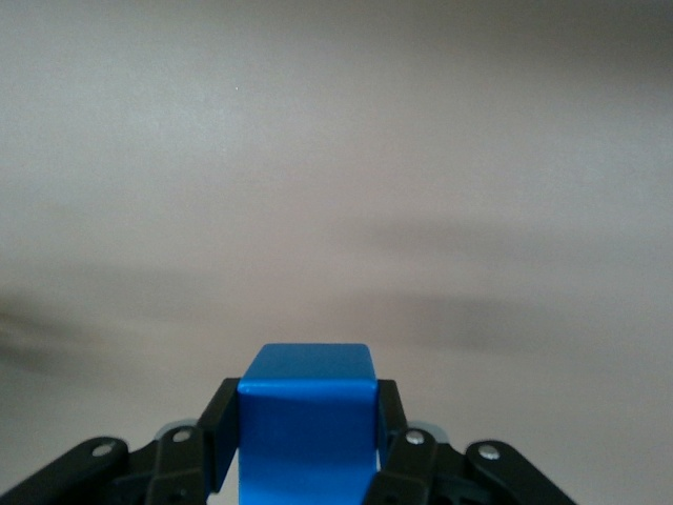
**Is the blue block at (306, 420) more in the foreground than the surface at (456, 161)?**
Yes

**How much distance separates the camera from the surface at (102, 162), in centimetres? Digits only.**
39.5

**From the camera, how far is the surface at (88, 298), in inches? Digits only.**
16.8

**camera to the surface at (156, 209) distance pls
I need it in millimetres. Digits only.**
404

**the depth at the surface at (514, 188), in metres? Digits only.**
0.394

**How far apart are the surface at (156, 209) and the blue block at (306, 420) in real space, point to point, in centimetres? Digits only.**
32.9

